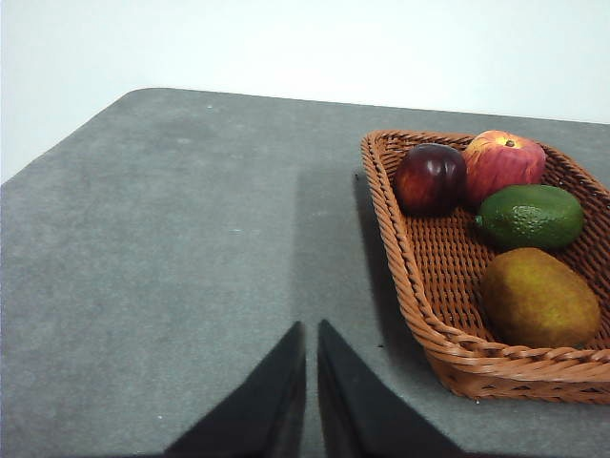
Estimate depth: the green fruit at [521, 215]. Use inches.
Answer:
13.0 in
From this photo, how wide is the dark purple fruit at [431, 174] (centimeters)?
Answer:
6.0 cm
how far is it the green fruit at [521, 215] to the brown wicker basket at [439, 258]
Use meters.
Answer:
0.068 m
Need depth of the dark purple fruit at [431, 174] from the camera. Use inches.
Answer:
14.4 in
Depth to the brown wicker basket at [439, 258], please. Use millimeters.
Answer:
345 mm
